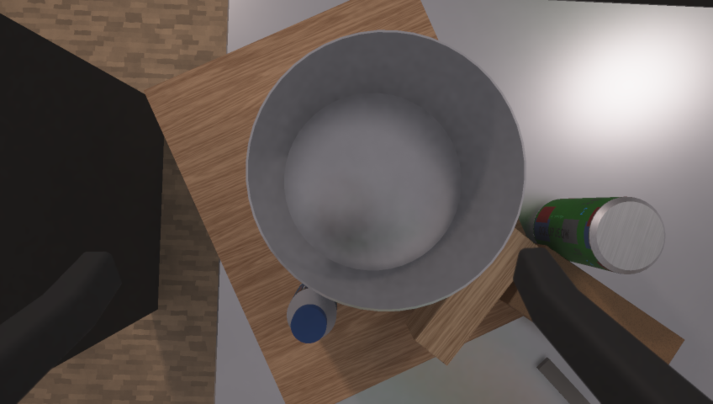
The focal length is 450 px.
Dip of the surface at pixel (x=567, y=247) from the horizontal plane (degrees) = 90
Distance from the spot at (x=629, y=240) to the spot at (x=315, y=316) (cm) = 27.1
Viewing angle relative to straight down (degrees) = 2
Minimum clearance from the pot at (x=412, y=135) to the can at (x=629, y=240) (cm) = 7.9
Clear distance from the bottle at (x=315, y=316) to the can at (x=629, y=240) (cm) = 22.5
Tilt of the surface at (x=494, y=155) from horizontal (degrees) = 88
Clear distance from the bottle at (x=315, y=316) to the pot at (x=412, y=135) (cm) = 1.5
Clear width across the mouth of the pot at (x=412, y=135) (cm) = 20.5
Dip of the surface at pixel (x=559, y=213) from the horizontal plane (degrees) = 90
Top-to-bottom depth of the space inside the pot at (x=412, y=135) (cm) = 15.8
